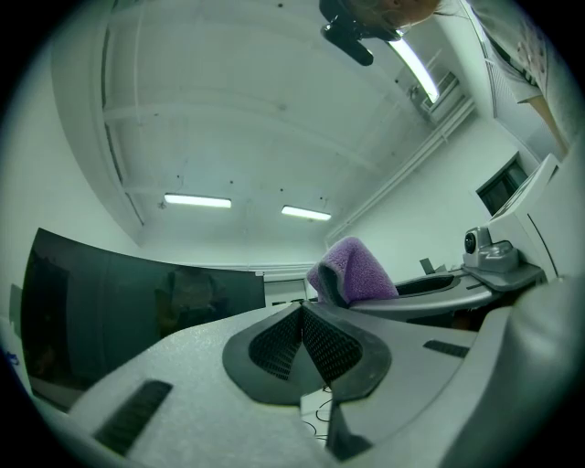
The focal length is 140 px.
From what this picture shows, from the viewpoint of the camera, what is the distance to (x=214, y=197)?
211.7 cm

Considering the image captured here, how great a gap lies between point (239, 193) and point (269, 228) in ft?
4.43

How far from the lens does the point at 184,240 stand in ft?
8.87

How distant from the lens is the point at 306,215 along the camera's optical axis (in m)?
2.93

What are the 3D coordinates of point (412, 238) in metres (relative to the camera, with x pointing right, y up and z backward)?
(2.274, -0.091, -2.299)

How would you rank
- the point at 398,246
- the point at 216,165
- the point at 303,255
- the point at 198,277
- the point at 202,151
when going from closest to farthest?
the point at 198,277 → the point at 202,151 → the point at 216,165 → the point at 398,246 → the point at 303,255

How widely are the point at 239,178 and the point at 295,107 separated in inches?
64.25

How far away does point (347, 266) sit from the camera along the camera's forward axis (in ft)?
0.34

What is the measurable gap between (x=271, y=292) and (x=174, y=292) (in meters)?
3.54

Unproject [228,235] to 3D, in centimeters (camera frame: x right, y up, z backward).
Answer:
(-172.0, -4.6, -323.1)

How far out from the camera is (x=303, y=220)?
392.7 centimetres

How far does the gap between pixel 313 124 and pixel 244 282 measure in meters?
2.48

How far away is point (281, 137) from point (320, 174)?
1.11 meters

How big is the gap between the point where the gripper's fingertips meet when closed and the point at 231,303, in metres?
0.26

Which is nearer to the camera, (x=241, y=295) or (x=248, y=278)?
(x=241, y=295)

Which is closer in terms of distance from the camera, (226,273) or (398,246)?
(226,273)

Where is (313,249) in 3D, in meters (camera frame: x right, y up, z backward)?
(0.465, -0.486, -4.036)

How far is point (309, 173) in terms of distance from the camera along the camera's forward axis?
8.906 ft

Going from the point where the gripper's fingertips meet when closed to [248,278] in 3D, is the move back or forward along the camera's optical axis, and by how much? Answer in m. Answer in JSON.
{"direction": "forward", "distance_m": 0.227}

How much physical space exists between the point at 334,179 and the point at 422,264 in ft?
7.76

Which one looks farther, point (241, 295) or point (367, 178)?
point (367, 178)

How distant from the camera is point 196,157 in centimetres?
193.7

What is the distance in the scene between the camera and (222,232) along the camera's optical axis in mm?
3215

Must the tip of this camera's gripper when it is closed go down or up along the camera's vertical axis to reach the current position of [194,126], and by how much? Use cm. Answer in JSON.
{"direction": "up", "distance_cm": 170.7}

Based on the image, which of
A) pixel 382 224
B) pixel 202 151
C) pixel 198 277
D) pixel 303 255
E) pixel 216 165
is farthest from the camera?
pixel 303 255

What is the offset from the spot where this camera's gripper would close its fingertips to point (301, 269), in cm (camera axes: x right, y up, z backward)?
(7.2, -91.0, -355.2)

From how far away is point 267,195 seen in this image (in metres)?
2.99
